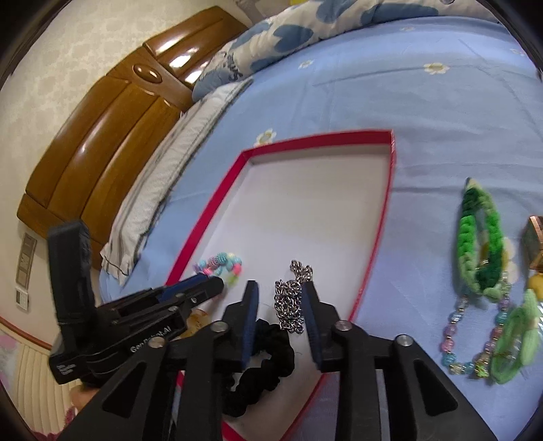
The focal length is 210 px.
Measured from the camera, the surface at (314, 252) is 7 inches away.
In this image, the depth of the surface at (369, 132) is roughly 7 inches.
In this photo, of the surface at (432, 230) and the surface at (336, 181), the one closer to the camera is the surface at (432, 230).
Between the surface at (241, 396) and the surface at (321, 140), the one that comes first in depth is the surface at (241, 396).
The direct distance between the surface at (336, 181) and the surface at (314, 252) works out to 3 inches.
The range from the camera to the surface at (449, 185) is 5 inches.
